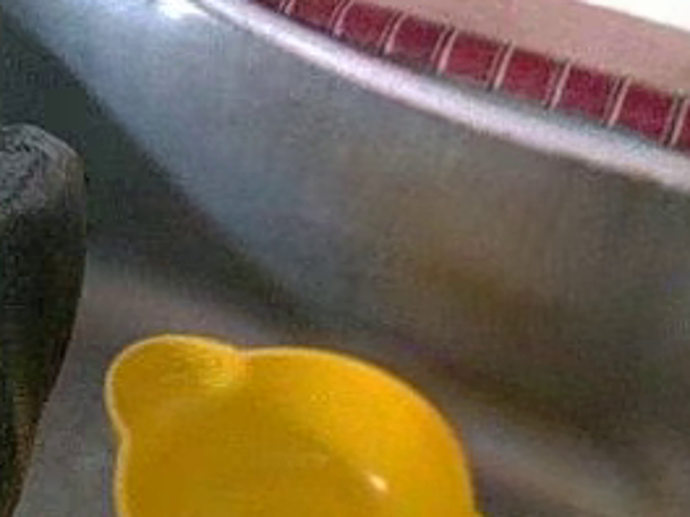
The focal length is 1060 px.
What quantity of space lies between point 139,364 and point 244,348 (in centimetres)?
5.8

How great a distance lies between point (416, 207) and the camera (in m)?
0.361

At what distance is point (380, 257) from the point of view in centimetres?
37.8

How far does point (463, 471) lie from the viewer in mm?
336

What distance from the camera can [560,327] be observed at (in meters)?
0.362

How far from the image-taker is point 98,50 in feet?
1.247

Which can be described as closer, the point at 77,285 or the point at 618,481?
the point at 77,285

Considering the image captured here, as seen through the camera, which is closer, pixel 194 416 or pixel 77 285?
pixel 77 285

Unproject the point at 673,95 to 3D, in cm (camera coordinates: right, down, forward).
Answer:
(10.8, -5.4, 33.8)

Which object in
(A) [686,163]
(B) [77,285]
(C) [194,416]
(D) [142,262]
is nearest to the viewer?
(B) [77,285]

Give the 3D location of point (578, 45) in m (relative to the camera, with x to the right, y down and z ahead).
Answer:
(0.083, -0.075, 0.361)

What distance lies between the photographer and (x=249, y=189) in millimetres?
386

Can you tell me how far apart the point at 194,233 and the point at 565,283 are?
14.4 cm

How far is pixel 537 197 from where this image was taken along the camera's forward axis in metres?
0.338

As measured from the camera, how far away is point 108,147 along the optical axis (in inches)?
15.74

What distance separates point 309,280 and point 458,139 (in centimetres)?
8.9

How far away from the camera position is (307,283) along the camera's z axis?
398 millimetres

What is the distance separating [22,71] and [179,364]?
0.132 meters

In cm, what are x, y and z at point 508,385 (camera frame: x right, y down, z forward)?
(5.9, 4.5, 38.4)

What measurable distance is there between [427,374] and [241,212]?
91mm

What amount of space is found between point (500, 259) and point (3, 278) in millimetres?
290

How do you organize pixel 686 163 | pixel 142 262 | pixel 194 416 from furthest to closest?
pixel 142 262, pixel 194 416, pixel 686 163
